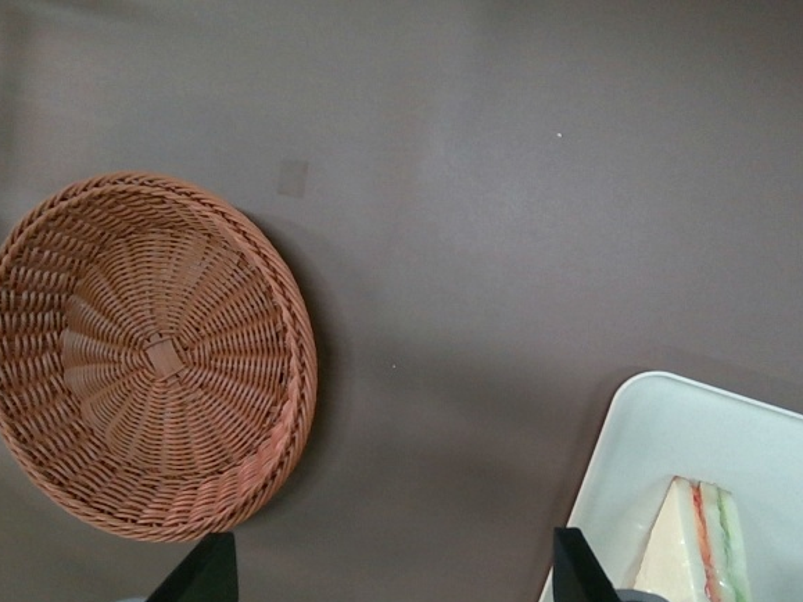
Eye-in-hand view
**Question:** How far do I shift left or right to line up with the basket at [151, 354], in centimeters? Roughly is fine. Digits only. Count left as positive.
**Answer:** +23

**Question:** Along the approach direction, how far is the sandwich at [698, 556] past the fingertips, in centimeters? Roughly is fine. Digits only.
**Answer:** 20

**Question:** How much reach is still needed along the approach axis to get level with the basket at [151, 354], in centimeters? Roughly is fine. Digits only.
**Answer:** 30

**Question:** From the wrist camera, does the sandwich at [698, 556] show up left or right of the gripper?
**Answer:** right

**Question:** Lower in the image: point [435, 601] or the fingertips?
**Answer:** point [435, 601]

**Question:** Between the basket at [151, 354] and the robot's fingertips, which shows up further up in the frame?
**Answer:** the basket at [151, 354]

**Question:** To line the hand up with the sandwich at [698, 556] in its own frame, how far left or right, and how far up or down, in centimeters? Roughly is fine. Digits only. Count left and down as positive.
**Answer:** [-20, +14]

